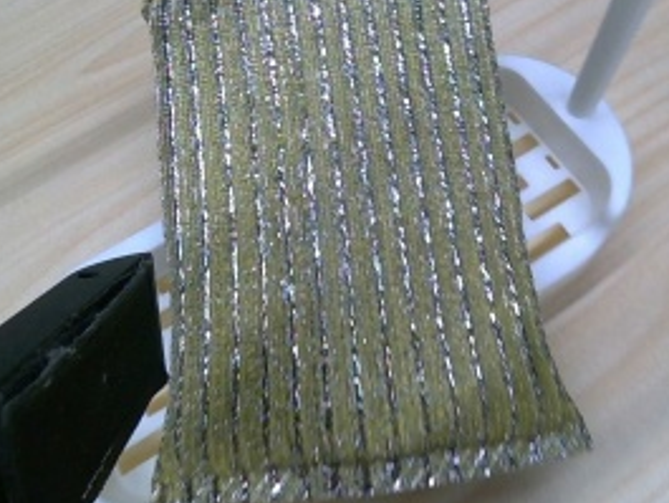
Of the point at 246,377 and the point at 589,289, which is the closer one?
the point at 246,377

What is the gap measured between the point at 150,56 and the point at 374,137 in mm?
108

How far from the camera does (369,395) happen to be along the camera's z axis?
115 millimetres

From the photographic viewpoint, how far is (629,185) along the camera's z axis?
0.131 m

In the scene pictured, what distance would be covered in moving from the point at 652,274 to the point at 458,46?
0.085m

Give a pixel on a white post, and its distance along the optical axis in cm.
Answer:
[622, 24], 10.9 cm

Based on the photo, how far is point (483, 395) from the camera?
0.115 metres

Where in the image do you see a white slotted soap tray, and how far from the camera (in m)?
(584,180), 0.143 m

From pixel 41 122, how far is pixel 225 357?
0.125 metres

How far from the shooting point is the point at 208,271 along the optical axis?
0.410ft

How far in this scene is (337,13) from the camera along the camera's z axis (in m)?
0.137

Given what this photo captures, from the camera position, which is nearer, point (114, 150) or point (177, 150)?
point (177, 150)

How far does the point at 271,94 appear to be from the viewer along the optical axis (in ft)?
0.440

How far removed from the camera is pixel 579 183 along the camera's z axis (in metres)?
0.145

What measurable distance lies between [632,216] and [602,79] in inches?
1.99

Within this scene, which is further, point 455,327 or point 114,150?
point 114,150

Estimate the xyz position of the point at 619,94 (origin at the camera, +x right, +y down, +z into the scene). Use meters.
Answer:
(0.093, -0.051, 0.170)

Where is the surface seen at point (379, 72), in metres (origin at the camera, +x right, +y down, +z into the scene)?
(0.011, -0.044, 0.134)

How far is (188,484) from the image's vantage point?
0.115 m
